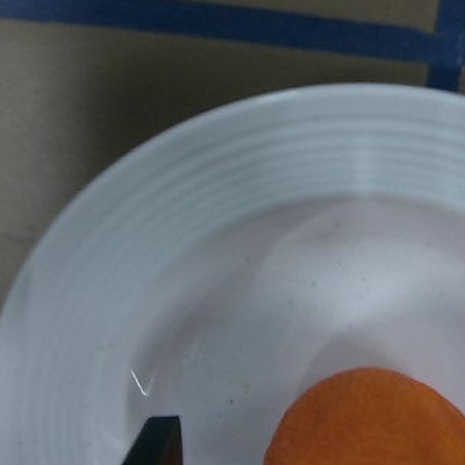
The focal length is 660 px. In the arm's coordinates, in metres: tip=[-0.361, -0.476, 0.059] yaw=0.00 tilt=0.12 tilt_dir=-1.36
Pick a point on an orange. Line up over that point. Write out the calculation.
Orange: at (372, 455)
Spot straight below the gripper: (366, 377)
Gap right in the picture: about 0.000 m
Gap up in the picture: about -0.010 m
Picture right, in the arm's axes = (cos(yaw), sin(yaw)) = (cos(0.00), sin(0.00)) = (1.000, 0.000)
Picture up, in the arm's axes = (-sin(yaw), cos(yaw)) = (0.000, 1.000)
Move = gap right * picture right + gap up * picture up = 0.000 * (1.000, 0.000) + (-0.010) * (0.000, 1.000) = (0.000, -0.010) m
Target = tip + move = (-0.361, -0.476) + (0.000, -0.010) = (-0.361, -0.486) m
Distance to move = sqrt(0.000^2 + (-0.010)^2) = 0.010 m
Lined up to begin with (within 0.02 m)? 0.010 < 0.02, so yes
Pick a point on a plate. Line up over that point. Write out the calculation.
Plate: at (300, 236)
Spot straight below the gripper: (366, 377)
Gap right in the picture: about -0.018 m
Gap up in the picture: about 0.038 m
Picture right, in the arm's axes = (cos(yaw), sin(yaw)) = (cos(0.00), sin(0.00)) = (1.000, 0.000)
Picture up, in the arm's axes = (-sin(yaw), cos(yaw)) = (0.000, 1.000)
Move = gap right * picture right + gap up * picture up = -0.018 * (1.000, 0.000) + 0.038 * (0.000, 1.000) = (-0.018, 0.038) m
Target = tip + move = (-0.361, -0.476) + (-0.018, 0.038) = (-0.379, -0.438) m
Distance to move = sqrt((-0.018)^2 + 0.038^2) = 0.042 m
Lined up to begin with (within 0.02 m)? 0.042 >= 0.02, so no
